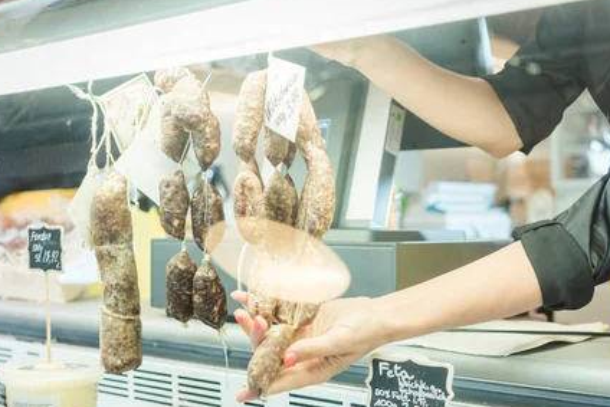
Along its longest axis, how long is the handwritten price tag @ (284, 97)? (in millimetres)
77
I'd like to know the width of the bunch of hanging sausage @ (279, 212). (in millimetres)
101
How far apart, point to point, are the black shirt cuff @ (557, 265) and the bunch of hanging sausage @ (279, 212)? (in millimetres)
287
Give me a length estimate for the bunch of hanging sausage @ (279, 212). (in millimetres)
337
